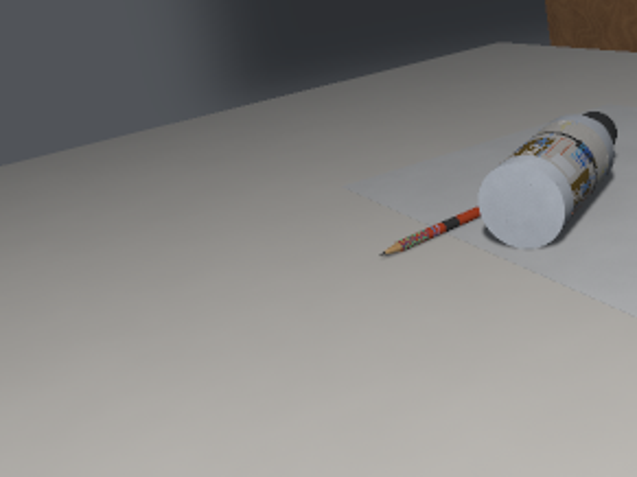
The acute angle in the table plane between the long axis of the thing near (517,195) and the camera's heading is 37 deg.
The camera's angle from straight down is 71 deg.
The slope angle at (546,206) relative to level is 90 deg.
